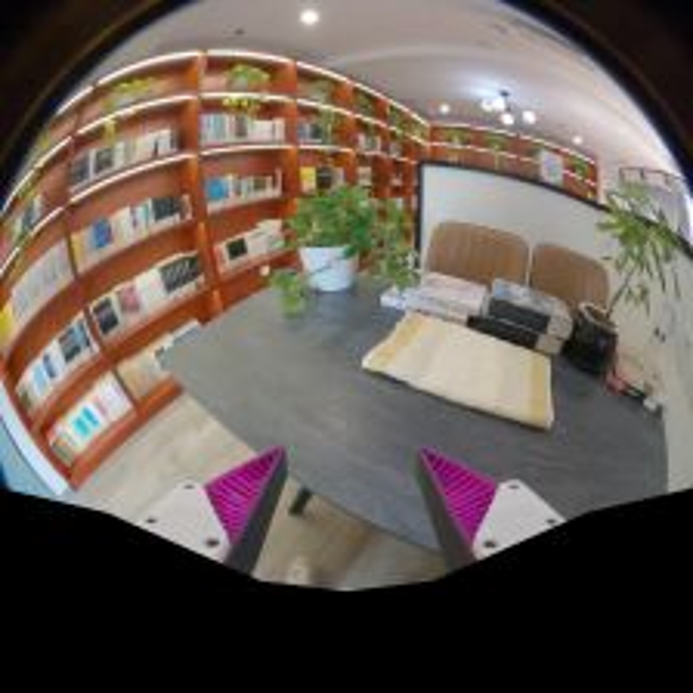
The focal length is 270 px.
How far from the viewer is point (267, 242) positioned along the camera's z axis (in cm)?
191.4

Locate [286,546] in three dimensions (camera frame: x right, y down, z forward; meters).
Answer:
(-0.229, 0.753, 0.787)

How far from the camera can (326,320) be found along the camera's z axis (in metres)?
0.601

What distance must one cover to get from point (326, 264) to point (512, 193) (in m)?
1.234

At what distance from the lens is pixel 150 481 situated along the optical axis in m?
0.948

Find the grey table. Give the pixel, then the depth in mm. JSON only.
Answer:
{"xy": [326, 403], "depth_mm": 398}

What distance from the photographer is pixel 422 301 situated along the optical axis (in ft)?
1.957

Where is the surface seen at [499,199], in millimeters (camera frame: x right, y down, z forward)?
(852, -816, 1166)

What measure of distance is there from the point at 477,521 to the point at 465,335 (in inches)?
18.92

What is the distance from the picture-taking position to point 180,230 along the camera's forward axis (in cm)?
136.6

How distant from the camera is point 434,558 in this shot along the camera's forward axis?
2.322 feet

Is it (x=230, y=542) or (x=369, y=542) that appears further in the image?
(x=369, y=542)

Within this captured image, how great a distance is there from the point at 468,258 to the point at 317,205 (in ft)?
2.278

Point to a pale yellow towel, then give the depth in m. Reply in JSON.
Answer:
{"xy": [459, 363], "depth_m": 0.439}

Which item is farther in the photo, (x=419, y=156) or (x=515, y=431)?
(x=419, y=156)

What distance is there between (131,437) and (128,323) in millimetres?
681

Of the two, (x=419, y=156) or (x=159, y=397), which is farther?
(x=419, y=156)

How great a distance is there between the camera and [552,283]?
842 millimetres

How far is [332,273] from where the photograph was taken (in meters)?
0.696
